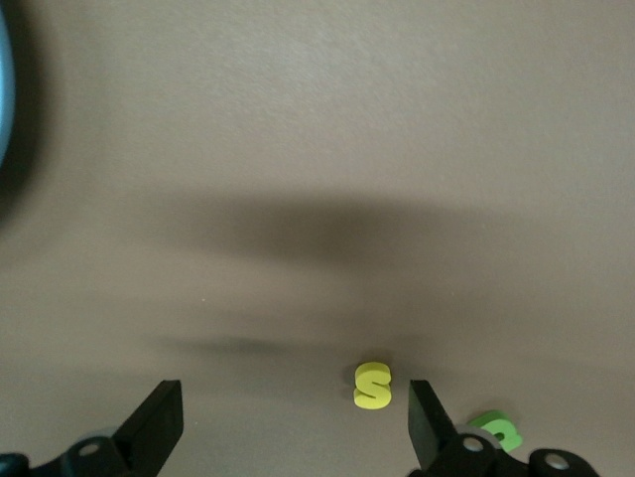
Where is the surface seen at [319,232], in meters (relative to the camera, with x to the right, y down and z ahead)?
(0.000, -0.005, 0.193)

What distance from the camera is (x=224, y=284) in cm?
20.1

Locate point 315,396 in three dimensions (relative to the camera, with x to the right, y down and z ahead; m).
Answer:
(-0.003, 0.086, 0.216)

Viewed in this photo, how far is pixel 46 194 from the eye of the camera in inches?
7.48

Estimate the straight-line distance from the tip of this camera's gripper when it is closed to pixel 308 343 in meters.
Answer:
0.045

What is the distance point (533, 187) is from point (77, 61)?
0.728 ft

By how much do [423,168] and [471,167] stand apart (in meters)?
0.023

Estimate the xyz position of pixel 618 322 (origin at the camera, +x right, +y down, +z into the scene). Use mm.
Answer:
(157, 42, 201)

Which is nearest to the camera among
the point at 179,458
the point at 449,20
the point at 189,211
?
the point at 449,20

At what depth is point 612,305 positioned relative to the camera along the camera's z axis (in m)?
0.199

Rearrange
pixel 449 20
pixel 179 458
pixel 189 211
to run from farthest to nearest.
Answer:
pixel 179 458
pixel 189 211
pixel 449 20

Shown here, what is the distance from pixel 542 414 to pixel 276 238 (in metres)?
0.180

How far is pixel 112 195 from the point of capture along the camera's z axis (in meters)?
0.190

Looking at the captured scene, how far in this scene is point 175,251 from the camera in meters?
0.197

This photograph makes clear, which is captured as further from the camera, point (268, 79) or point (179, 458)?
point (179, 458)

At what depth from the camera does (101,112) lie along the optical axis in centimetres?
18.0

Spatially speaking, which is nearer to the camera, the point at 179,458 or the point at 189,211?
the point at 189,211

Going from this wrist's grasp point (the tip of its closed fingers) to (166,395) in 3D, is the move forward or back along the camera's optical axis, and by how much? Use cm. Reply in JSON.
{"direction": "back", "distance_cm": 2.8}

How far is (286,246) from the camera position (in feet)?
0.639

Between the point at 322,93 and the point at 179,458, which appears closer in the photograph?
the point at 322,93

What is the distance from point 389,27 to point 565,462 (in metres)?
0.170

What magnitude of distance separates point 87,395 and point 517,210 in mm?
255

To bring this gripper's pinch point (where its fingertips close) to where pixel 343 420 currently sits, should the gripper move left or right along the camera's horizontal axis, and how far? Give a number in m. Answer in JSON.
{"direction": "right", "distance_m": 0.024}

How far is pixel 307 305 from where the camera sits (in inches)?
7.98

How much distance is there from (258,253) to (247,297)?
2.5 cm

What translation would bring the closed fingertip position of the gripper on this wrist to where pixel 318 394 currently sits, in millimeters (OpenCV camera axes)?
(9, 23, 52)

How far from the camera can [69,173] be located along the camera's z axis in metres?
0.187
